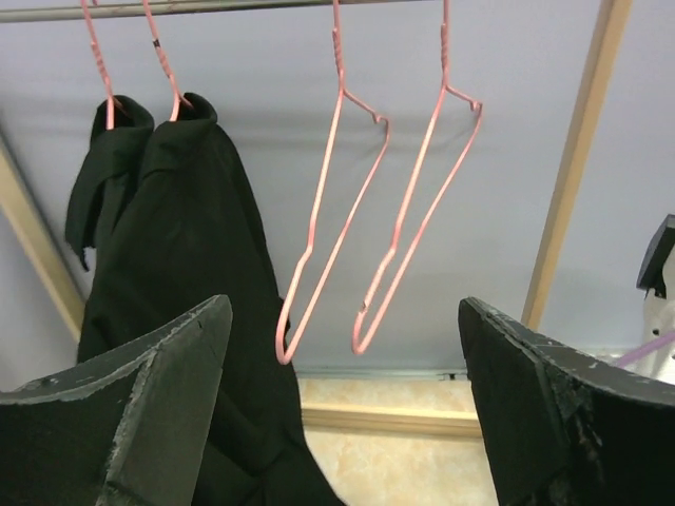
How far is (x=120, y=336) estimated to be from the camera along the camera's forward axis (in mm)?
234

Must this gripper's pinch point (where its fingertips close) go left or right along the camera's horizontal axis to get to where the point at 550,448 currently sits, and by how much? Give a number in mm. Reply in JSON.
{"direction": "right", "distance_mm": 41}

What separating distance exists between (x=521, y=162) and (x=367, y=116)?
8.59 inches

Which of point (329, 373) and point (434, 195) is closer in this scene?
point (434, 195)

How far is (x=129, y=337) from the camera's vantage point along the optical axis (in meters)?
0.241

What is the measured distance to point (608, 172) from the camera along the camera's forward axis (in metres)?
0.556

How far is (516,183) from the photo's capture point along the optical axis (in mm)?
571

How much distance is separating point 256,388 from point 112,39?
46.9 cm

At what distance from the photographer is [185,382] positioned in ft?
0.350

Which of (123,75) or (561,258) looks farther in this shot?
(561,258)

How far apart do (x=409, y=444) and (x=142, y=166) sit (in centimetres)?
50.9

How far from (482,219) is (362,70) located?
0.271m

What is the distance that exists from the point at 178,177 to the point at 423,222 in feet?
1.208

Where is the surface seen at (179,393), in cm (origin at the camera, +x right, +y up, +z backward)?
(-4.1, -3.5, -10.4)

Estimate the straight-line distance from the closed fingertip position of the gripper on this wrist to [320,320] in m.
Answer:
0.556

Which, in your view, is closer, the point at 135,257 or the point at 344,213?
the point at 135,257

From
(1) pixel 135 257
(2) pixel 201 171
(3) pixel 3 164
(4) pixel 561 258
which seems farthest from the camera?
(4) pixel 561 258

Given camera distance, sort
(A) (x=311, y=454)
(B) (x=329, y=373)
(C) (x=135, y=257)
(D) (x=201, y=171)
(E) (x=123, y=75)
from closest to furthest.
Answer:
(C) (x=135, y=257) → (D) (x=201, y=171) → (E) (x=123, y=75) → (A) (x=311, y=454) → (B) (x=329, y=373)

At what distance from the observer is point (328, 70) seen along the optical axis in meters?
0.504

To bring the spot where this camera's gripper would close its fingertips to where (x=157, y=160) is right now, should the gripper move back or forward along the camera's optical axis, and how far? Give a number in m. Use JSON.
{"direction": "forward", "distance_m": 0.149}

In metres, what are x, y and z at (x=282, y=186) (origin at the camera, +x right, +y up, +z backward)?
(-0.087, 0.097, -0.588)

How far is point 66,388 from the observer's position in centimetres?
6.9

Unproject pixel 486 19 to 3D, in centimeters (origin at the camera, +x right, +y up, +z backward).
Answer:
(16.4, 26.8, -46.5)

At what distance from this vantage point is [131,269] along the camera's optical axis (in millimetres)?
254

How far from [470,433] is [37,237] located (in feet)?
2.083

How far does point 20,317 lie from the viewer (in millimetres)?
615

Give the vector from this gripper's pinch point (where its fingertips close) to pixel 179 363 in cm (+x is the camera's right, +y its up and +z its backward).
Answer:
(-4.2, -0.9, 4.6)
